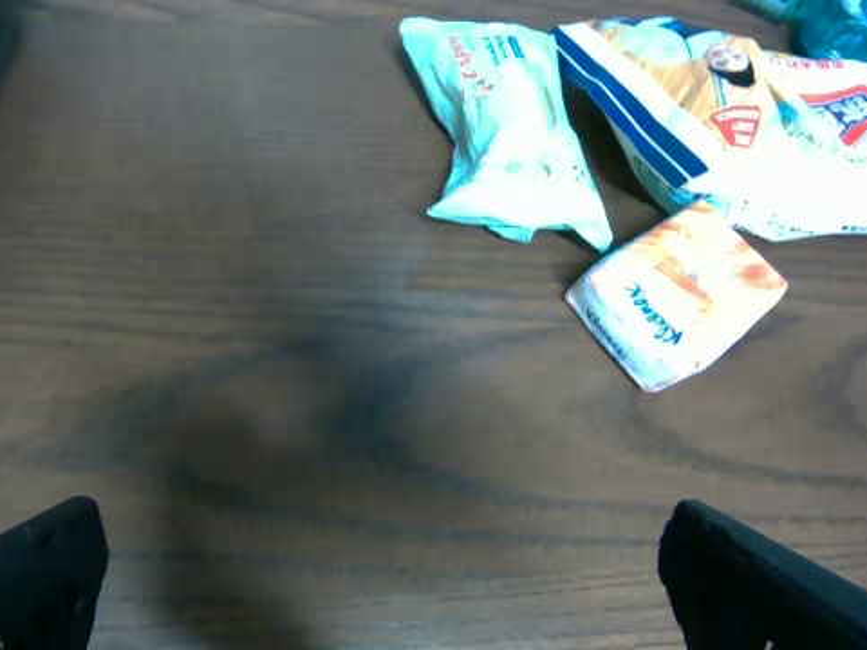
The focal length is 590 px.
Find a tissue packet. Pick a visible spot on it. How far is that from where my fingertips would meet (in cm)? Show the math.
Where the fingertips would meet: at (372, 534), depth ≈ 9.5 cm
Tissue packet: at (678, 295), depth ≈ 23.5 cm
Forward = object depth - fingertip depth = 23.5 - 9.5 = 14.0 cm
Right of the fingertips ≈ 12.2 cm
Down from the fingertips ≈ -4.6 cm
Total distance = √(forward² + right² + down²) = √(14.0² + 12.2² + (-4.6)²) = 19.1 cm
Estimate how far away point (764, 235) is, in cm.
26.3
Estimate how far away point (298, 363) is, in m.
0.23
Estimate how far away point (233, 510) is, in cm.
20.6
